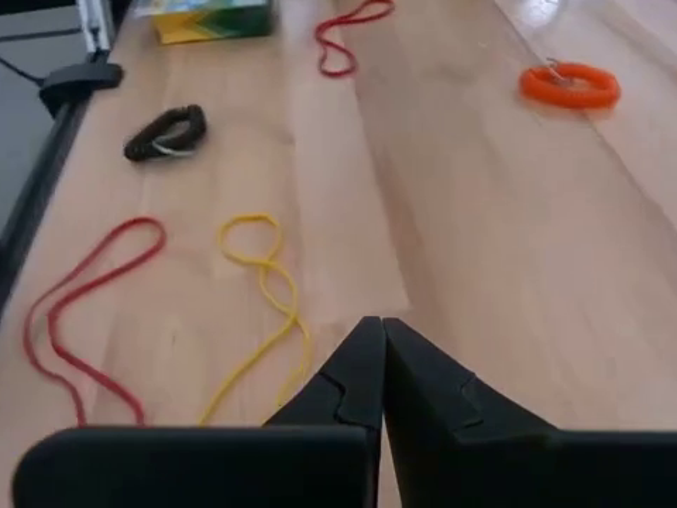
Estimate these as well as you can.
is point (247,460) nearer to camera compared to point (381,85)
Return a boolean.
True
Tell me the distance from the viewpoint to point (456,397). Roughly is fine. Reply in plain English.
Depth: 0.07 m.
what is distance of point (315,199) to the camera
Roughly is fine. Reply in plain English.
Close to 0.26 m.
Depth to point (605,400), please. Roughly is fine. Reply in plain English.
I'd estimate 0.17 m.
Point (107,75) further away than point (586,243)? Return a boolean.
True
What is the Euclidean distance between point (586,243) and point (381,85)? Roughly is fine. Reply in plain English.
I get 0.18 m.
